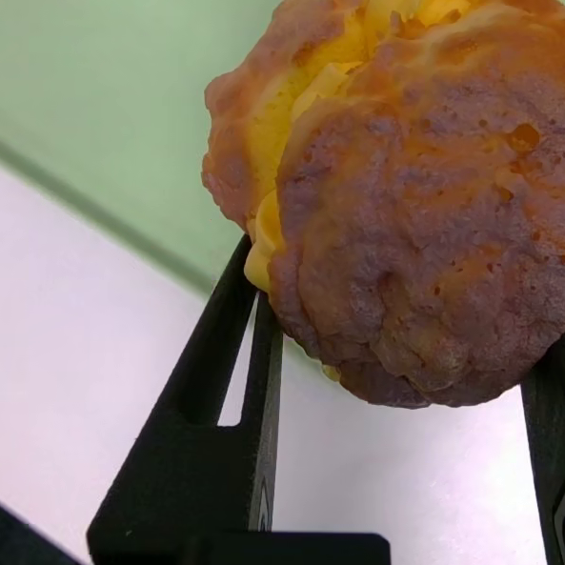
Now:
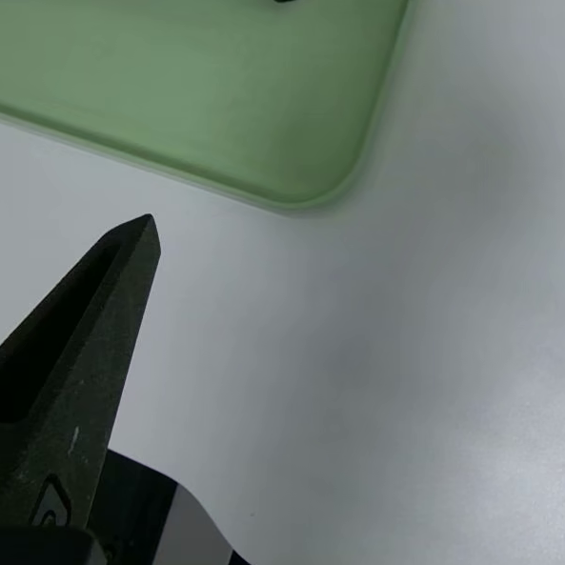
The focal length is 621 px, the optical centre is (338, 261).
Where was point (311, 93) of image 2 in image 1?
hidden
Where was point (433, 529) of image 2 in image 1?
out of view
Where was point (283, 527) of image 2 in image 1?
out of view
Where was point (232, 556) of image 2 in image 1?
out of view
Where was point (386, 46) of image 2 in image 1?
hidden
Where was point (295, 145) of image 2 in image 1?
hidden
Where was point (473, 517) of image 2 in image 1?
out of view
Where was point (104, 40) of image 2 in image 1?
[188, 145]
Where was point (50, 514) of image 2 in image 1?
on the gripper
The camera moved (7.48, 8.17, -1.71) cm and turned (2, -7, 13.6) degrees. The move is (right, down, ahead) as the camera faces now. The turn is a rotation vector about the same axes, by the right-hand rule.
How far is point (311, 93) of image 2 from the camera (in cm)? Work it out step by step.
In image 1: hidden, so can't triangulate
Depth by eye ≈ 28.6 cm
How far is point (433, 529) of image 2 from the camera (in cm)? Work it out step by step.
In image 1: out of view, so can't triangulate
Depth by eye ≈ 27.4 cm
